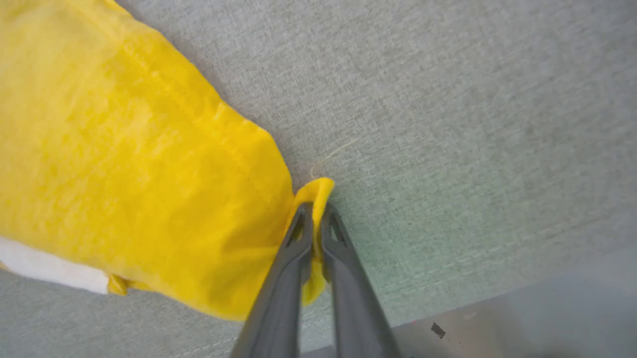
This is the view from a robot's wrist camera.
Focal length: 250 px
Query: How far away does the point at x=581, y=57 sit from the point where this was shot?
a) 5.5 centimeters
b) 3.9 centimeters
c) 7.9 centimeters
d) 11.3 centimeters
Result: c) 7.9 centimeters
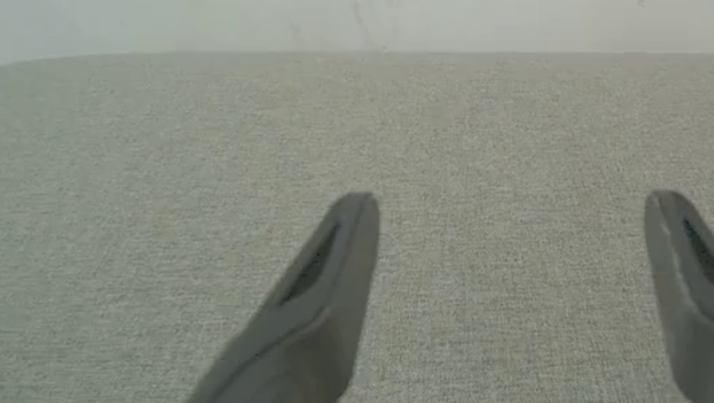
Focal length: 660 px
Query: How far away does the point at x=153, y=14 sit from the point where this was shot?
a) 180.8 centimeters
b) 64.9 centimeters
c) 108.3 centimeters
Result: b) 64.9 centimeters
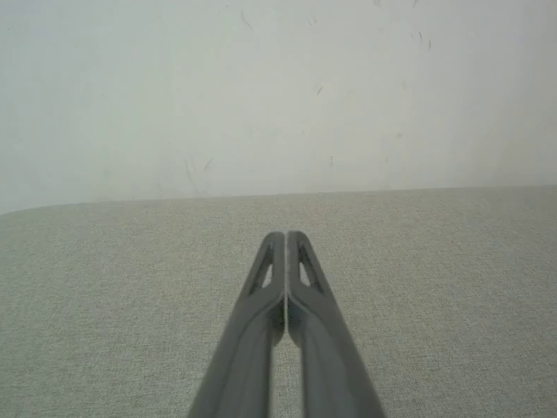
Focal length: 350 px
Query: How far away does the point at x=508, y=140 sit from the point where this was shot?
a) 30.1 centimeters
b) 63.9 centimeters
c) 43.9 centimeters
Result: b) 63.9 centimeters
